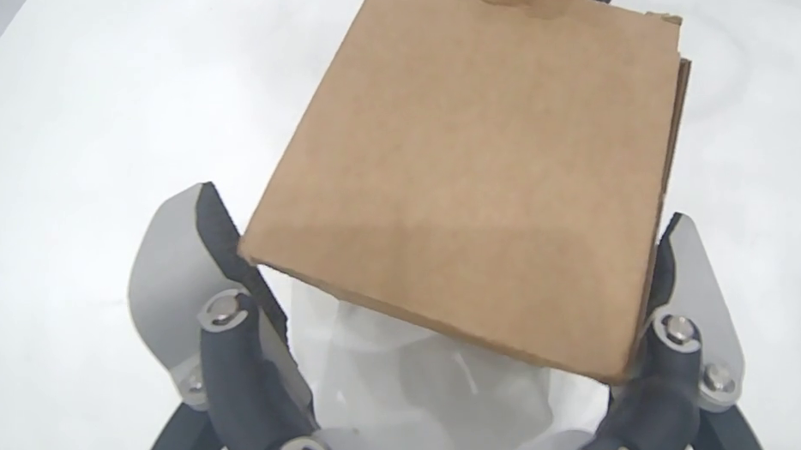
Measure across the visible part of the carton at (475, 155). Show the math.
Real size ≈ 9.1 cm
Opposite edges: (306, 110), (661, 205)
Size in pixels = sqrt((661 - 306)^2 + (205 - 110)^2) = 367 px
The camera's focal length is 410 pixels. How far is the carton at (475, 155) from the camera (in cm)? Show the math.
Depth = focal length * real size / size in pixels = 410 * 9.1 / 367 = 10.2 cm
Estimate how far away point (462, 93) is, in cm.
10.7
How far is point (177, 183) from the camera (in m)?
0.170
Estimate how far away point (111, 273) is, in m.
0.157
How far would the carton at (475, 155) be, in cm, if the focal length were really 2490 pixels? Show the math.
Depth = focal length * real size / size in pixels = 2490 * 9.1 / 367 = 61.7 cm
